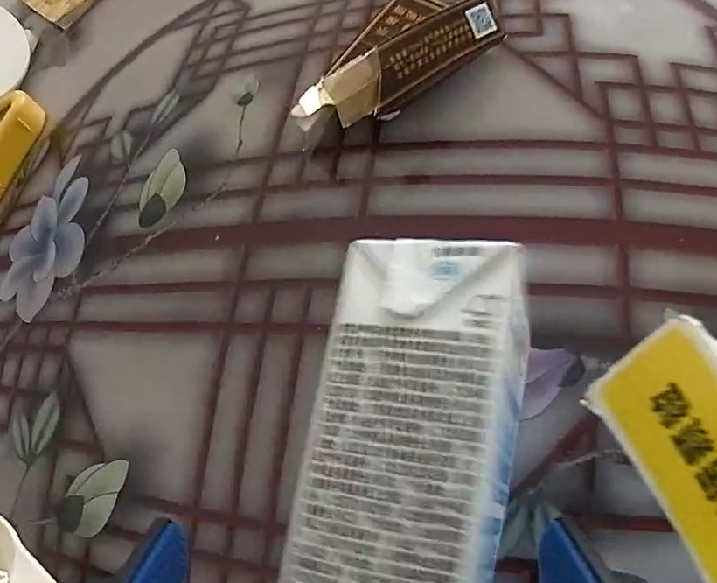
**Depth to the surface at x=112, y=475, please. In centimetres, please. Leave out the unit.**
17.6

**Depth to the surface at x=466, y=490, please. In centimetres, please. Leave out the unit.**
9.1

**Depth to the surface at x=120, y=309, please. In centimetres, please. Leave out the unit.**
20.8

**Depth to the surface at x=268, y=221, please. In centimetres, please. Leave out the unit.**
20.1

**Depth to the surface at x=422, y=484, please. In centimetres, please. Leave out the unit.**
9.4

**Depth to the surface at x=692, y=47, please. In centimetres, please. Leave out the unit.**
18.2

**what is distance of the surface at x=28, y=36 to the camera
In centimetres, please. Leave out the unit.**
38.1

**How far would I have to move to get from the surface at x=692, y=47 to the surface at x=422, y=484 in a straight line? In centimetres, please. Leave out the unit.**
21.4

